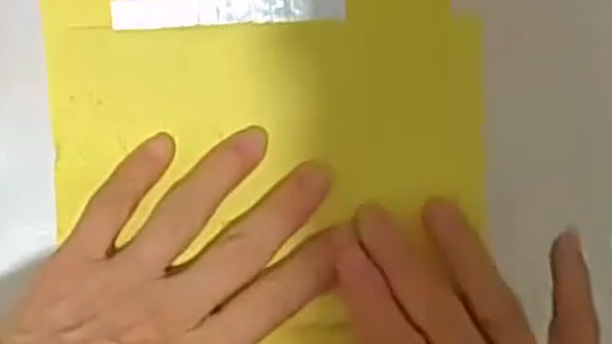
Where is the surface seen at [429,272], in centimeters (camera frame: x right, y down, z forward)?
(4.2, 3.6, 32.2)

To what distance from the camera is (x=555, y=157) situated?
0.474 meters

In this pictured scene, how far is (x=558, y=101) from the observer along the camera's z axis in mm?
472

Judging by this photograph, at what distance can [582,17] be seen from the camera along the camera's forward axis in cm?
47.1

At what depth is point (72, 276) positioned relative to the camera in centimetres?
29.7

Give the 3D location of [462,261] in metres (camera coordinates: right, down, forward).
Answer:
(0.055, 0.033, 0.326)

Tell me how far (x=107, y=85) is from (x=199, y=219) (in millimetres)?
64

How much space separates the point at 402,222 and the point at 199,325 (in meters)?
0.084

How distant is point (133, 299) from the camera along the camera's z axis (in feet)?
0.964

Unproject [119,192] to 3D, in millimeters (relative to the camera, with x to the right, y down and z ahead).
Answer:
(-68, 8, 311)

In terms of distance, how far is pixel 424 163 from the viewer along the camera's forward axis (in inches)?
13.13

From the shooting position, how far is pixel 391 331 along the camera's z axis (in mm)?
313

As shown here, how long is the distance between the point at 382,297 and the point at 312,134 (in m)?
0.066

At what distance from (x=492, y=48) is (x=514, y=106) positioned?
32 mm

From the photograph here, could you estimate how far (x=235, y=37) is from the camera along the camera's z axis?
0.336 meters

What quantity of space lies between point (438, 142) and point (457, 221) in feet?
0.099

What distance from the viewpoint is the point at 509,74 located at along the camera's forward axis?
47.8 cm
